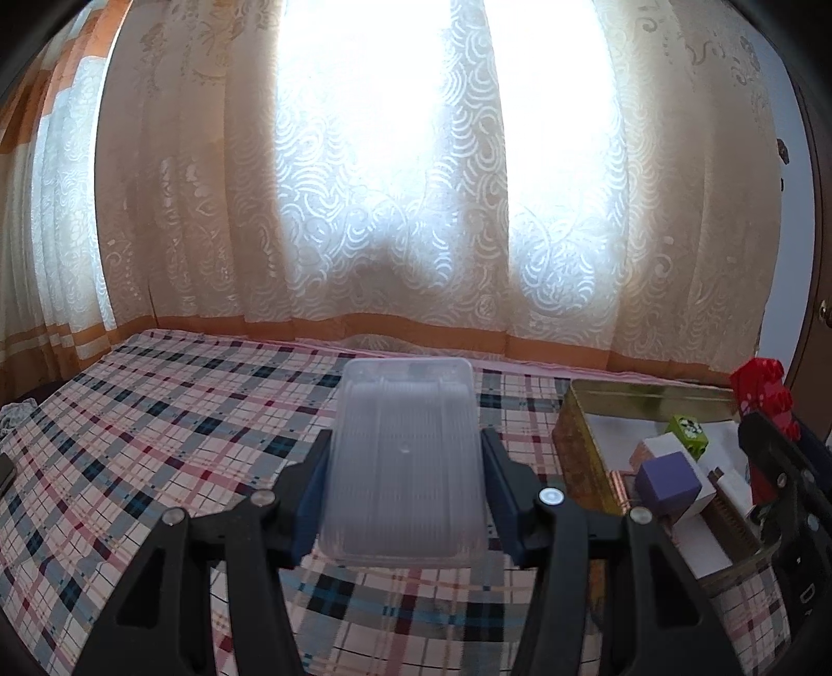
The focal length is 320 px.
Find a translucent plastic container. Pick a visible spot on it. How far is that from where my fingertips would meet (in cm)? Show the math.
Where the fingertips would meet: pixel (406, 438), depth: about 13.1 cm
Translucent plastic container: pixel (405, 486), depth: about 9.4 cm
Ahead = object depth - fingertip depth = 9.4 - 13.1 = -3.7 cm
Right of the fingertips: about 0.0 cm
Down from the fingertips: about 0.6 cm
Straight-line distance = sqrt(ahead^2 + right^2 + down^2) = sqrt((-3.7)^2 + 0.0^2 + 0.6^2) = 3.7 cm
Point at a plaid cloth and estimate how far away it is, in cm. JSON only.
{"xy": [192, 421], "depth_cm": 25.2}
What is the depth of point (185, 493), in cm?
17.8
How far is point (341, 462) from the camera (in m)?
0.100
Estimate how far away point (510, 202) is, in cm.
30.1
